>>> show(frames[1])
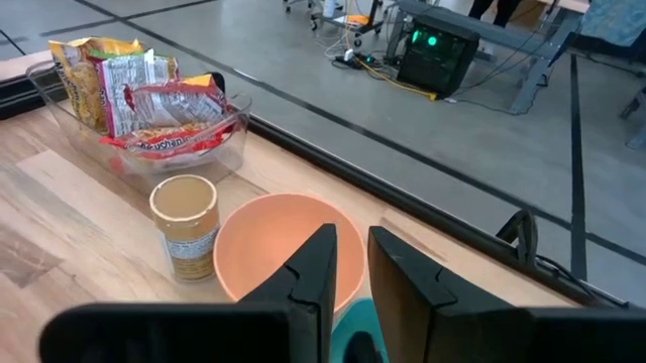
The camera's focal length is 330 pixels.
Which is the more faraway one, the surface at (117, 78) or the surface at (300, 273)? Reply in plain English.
The surface at (117, 78).

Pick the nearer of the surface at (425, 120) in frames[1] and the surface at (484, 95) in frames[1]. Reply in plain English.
It looks like the surface at (425, 120) in frames[1] is nearer.

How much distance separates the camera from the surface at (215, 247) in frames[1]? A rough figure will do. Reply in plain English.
It's roughly 308 millimetres from the lens.

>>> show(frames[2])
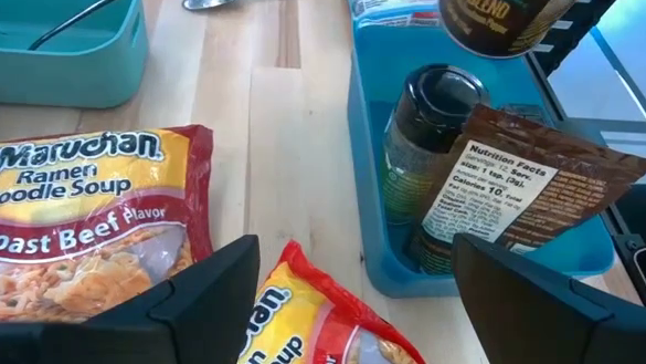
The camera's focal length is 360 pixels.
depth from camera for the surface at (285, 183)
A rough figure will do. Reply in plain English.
That's 259 millimetres.

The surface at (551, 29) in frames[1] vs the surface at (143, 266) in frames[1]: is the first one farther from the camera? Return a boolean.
True

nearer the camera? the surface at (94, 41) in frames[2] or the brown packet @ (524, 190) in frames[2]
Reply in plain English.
The brown packet @ (524, 190) in frames[2] is nearer.

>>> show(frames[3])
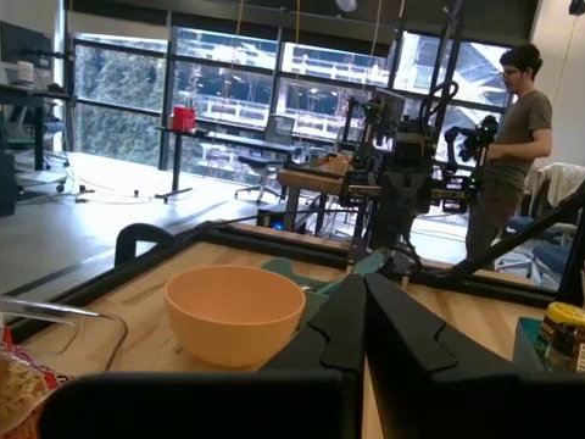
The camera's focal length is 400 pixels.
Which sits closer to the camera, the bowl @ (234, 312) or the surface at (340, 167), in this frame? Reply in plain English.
The bowl @ (234, 312) is closest.

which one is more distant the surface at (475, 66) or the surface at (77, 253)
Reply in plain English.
The surface at (475, 66) is further away.

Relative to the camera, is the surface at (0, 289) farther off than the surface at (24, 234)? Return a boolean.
False

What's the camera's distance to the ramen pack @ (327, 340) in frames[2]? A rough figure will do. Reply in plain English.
Depth: 172 millimetres.

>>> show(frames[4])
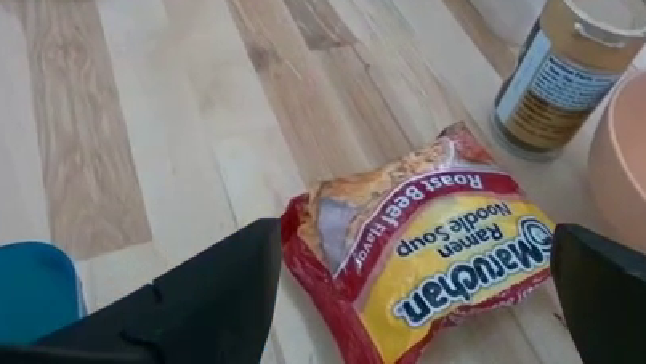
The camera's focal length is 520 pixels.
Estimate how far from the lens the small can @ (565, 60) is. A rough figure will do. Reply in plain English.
It's about 272 millimetres away.

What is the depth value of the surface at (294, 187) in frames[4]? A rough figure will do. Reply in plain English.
Close to 309 millimetres.

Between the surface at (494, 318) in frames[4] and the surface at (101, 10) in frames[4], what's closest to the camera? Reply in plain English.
the surface at (494, 318) in frames[4]

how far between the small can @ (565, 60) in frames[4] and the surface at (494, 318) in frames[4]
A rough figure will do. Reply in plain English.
Around 146 millimetres, point to point.

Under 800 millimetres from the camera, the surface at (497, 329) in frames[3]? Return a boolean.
True

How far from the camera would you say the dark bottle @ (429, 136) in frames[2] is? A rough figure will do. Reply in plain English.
177 millimetres or so.

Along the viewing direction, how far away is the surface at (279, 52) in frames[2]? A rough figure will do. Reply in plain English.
I'd say 330 millimetres.

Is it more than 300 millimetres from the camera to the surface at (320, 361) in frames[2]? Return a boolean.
False

